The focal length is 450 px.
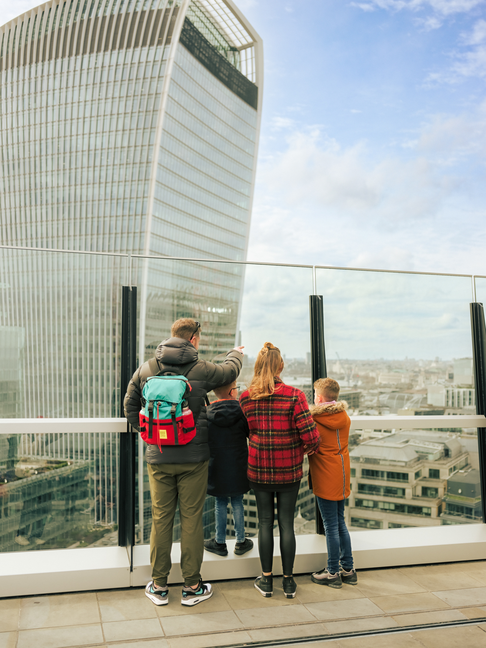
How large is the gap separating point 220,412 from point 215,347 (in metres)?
0.58

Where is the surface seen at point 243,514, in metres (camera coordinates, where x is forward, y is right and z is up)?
(3.56, 0.00, -1.52)

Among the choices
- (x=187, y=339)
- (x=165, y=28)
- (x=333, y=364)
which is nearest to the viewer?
(x=187, y=339)

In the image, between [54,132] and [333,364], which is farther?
[54,132]

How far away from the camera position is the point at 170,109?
222 ft

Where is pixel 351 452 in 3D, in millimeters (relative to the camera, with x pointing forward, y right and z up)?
(3967, 965, -1143)

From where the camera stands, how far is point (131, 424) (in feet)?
10.2

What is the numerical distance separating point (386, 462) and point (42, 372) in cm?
303

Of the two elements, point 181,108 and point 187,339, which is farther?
point 181,108

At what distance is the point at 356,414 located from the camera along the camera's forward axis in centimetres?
399

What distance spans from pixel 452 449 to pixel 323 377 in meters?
1.57

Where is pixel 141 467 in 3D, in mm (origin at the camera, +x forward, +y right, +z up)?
(3480, -792, -1124)

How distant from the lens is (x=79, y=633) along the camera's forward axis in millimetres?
2578

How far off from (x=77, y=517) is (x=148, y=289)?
1.85m

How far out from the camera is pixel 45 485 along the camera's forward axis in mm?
3375

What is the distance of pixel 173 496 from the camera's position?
3.01m

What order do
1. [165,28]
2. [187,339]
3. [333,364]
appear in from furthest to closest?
[165,28], [333,364], [187,339]

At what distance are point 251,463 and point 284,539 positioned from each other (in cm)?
56

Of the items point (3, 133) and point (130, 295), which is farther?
point (3, 133)

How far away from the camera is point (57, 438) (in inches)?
133

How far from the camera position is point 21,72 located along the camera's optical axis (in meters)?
71.8

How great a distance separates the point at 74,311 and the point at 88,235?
66640mm

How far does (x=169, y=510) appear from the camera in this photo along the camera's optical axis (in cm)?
300
